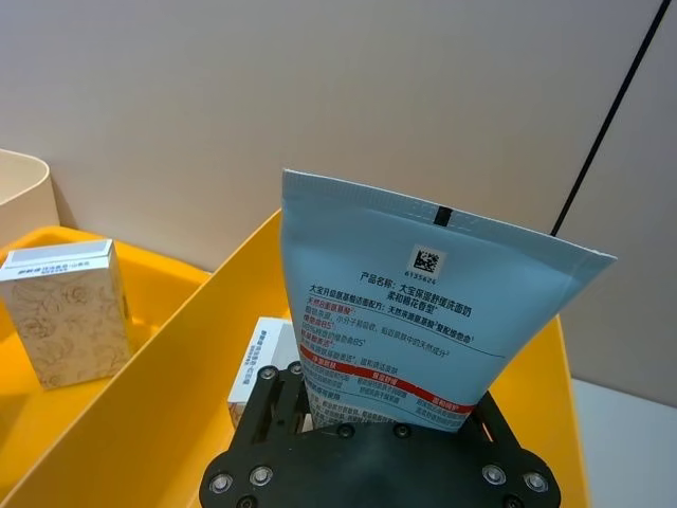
* **lens-to-point at (421, 38) distance:** 0.263 m.
* **the point at (653, 102) → the tube @ (423, 319) length:** 0.241 m.
